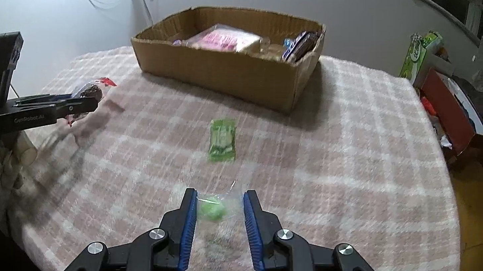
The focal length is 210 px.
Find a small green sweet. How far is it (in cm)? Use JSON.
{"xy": [212, 208], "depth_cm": 15.3}
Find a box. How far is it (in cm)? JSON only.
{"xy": [273, 84], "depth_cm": 19.2}
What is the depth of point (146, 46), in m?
0.250
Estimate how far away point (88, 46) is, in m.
0.524
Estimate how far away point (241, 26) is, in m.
0.326
